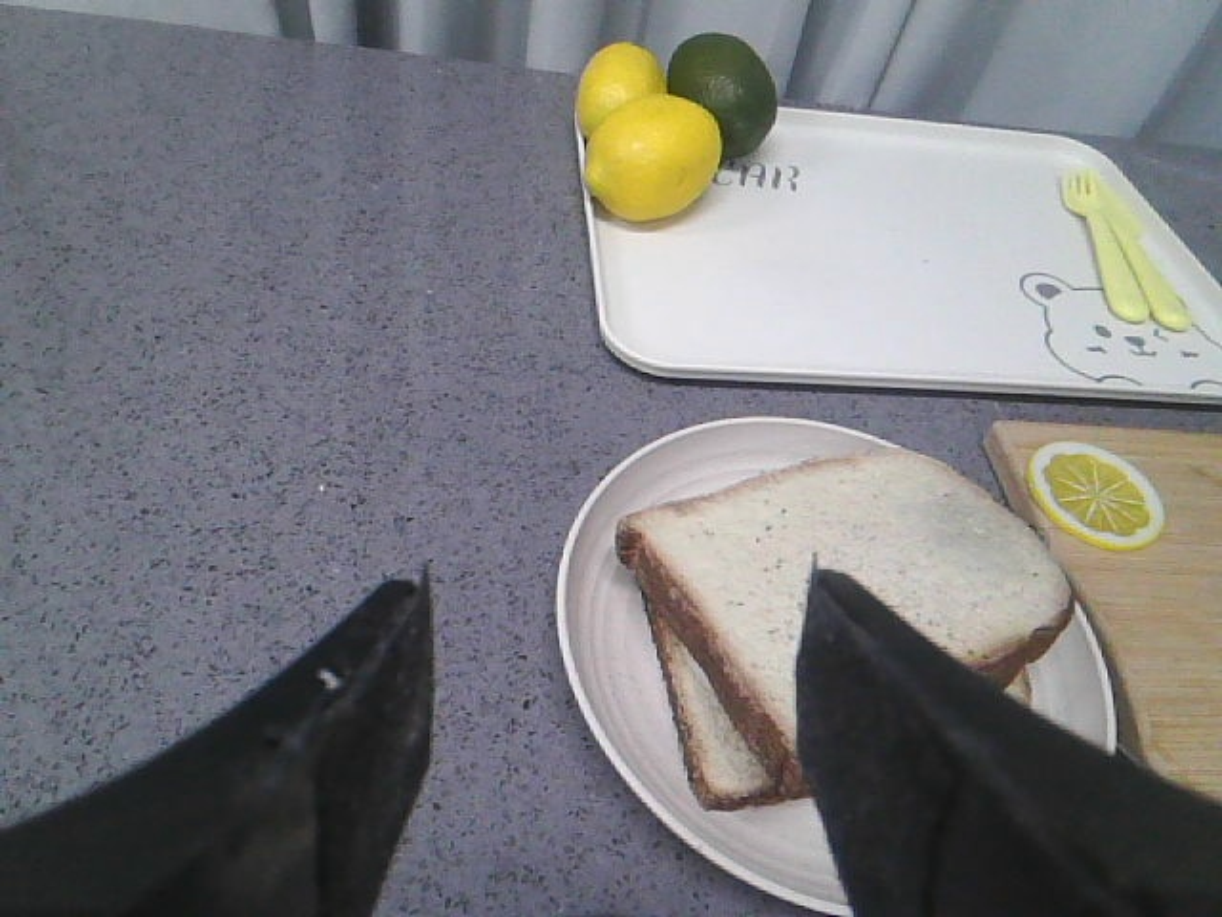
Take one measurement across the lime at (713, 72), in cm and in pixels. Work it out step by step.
Actual size ~ 7.6 cm
Edges: (685, 40), (766, 134)
Apparent size = sqrt((766 - 685)**2 + (134 - 40)**2) = 124 px
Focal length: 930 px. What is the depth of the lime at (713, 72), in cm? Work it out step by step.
Distance from the camera = focal length * actual size / apparent size = 930 * 7.6 / 124 = 57.0 cm
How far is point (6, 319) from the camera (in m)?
0.409
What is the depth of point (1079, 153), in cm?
65.6
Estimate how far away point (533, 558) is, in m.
0.366
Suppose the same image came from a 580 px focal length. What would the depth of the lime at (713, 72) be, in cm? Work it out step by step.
Distance from the camera = focal length * actual size / apparent size = 580 * 7.6 / 124 = 35.5 cm
